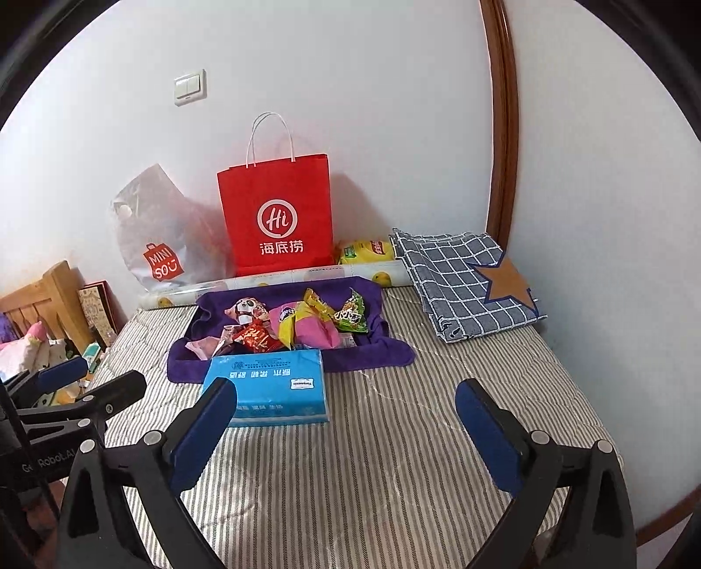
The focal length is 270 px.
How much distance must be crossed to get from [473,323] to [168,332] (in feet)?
1.932

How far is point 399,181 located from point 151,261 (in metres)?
0.633

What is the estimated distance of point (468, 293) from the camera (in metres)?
0.493

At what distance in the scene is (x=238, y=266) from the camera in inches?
22.78

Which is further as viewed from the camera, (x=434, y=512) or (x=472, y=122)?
(x=472, y=122)

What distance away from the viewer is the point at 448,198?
2.139ft

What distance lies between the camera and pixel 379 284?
543 millimetres

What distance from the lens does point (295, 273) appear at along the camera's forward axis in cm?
54.7

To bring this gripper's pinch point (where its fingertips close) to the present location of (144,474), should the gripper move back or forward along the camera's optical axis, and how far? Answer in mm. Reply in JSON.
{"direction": "back", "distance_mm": 83}

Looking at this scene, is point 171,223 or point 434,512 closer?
point 434,512

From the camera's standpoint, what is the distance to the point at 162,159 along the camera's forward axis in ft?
1.657

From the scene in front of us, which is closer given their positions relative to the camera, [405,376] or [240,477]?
[240,477]

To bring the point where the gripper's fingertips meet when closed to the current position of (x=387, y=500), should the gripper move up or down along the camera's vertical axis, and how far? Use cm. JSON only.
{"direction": "down", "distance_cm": 17.3}

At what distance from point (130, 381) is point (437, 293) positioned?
459 mm

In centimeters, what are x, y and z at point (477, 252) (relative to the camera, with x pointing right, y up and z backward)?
(31.3, 12.4, -58.1)

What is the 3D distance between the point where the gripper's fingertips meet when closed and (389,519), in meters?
0.207

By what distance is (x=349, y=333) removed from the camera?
1.393 feet

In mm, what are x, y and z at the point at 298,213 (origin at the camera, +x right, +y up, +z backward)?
(-97, 183, -519)

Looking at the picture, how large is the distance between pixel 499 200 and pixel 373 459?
2.304 ft

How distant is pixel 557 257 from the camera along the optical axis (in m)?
0.465

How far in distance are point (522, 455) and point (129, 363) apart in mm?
585

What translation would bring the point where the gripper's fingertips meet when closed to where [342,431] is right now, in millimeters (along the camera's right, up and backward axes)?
(-6, -121, -179)

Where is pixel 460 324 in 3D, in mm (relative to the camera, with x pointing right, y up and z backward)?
(193, -34, -427)

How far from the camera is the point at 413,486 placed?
240mm

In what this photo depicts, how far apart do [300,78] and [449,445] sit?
75.3cm

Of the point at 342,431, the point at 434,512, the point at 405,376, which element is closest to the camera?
the point at 434,512

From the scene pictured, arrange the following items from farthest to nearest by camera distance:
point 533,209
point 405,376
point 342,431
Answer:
point 533,209, point 405,376, point 342,431
